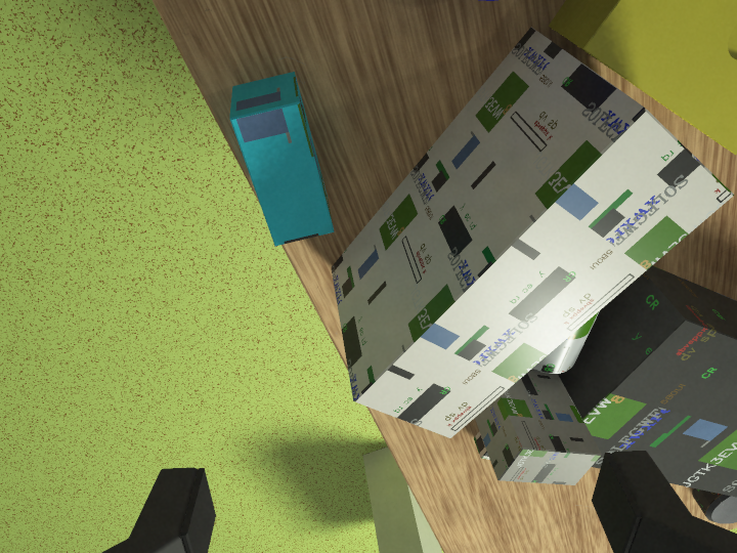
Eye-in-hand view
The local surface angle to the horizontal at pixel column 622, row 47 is 0 deg.
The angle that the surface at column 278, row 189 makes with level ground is 0 deg.
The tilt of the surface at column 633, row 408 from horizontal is 0 deg.
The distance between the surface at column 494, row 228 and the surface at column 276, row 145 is 11.6 centimeters.
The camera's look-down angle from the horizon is 51 deg.
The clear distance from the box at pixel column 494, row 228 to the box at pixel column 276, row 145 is 3.6 centimeters.
